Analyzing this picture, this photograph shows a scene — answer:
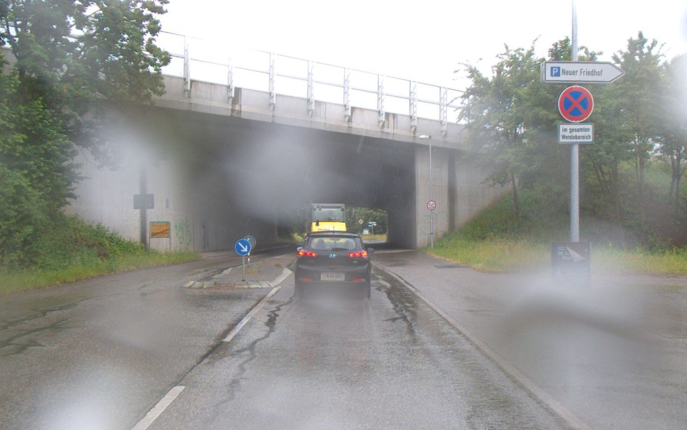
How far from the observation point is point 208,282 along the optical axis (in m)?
18.6

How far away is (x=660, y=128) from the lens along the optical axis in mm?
31203

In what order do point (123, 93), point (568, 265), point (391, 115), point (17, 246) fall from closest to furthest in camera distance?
point (17, 246) < point (568, 265) < point (123, 93) < point (391, 115)

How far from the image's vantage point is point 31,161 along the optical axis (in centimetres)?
2146

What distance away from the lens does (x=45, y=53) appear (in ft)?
77.0

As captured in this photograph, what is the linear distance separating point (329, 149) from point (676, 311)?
36.4m

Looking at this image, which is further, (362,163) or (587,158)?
(362,163)

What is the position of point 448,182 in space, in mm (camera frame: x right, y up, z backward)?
(7109, 2100, -48798)

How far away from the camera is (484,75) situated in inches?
498

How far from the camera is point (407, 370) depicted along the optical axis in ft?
26.1

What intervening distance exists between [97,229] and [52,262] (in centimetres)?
1482

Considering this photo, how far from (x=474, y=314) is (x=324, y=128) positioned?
30911mm

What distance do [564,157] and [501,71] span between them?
82.1 ft

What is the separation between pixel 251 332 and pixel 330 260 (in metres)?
4.70

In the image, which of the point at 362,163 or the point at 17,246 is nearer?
the point at 17,246

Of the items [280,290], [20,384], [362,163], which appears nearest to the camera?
[20,384]

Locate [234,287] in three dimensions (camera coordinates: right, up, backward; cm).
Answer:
(-281, -178, -1861)

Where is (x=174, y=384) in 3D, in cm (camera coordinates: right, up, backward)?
(-167, -159, -711)

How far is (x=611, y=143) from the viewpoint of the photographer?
34.1 m

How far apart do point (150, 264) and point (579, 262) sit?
16612 mm

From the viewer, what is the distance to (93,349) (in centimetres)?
932

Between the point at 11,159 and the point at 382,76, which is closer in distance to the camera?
the point at 11,159

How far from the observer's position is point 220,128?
4146 cm
